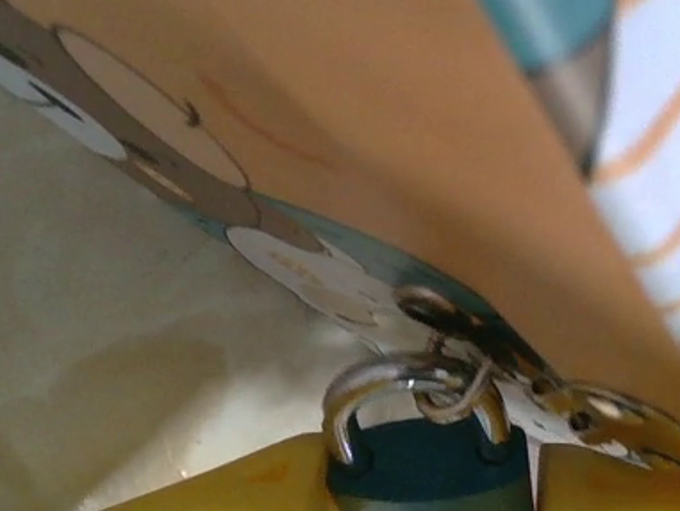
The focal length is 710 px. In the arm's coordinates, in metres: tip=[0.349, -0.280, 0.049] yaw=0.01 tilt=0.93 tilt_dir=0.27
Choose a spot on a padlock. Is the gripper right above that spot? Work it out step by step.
Padlock: at (432, 495)
Spot straight below the gripper: (440, 476)
Offset right in the picture ≈ -0.008 m
Offset up in the picture ≈ 0.003 m
Picture right, in the arm's axes = (cos(yaw), sin(yaw)) = (cos(0.01), sin(0.01)) = (1.000, 0.010)
Picture up, in the arm's axes = (-sin(yaw), cos(yaw)) = (-0.010, 1.000)
Move = offset right · picture right + offset up · picture up = -0.008 · (1.000, 0.010) + 0.003 · (-0.010, 1.000) = (-0.008, 0.003) m
Target = tip + move = (0.349, -0.280) + (-0.008, 0.003) = (0.341, -0.277) m
Distance to move = √((-0.008)² + 0.003²) = 0.009 m
Lined up (within 0.02 m)? 0.009 < 0.02, so yes
